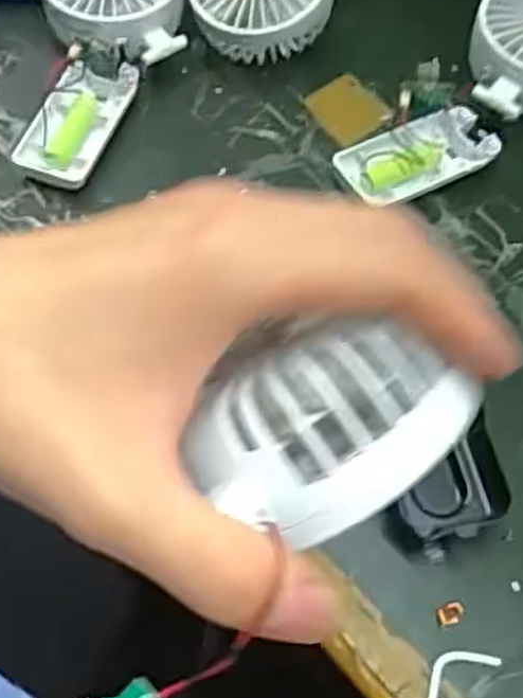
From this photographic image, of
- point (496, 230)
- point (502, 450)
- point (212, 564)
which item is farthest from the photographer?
point (496, 230)

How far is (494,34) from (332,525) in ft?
1.281

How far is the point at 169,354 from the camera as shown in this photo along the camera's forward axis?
0.171 m

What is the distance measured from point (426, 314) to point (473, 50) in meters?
0.376

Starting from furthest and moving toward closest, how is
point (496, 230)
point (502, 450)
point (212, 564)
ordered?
point (496, 230)
point (502, 450)
point (212, 564)

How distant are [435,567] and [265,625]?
220mm

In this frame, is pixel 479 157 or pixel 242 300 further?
pixel 479 157

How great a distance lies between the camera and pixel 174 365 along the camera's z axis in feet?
0.559

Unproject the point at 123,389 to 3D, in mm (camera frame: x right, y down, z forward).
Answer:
(-29, 9, 168)

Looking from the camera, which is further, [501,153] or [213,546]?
[501,153]

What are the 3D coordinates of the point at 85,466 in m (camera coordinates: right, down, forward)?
(-0.036, 0.024, 0.161)

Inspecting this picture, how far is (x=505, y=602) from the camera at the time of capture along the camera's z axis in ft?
1.190

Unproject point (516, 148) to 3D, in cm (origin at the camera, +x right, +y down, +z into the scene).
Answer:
(14.7, -11.5, 48.8)

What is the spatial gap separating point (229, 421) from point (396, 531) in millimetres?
210

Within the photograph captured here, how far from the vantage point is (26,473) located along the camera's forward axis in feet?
0.541

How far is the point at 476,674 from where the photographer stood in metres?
0.346

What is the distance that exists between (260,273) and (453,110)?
0.350 m

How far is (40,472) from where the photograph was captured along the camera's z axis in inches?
6.43

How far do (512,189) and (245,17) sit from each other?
7.28 inches

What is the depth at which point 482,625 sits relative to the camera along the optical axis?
1.170ft

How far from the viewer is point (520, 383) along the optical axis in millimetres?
414

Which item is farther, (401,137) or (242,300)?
(401,137)

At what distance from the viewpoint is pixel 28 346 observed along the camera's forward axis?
0.167 m
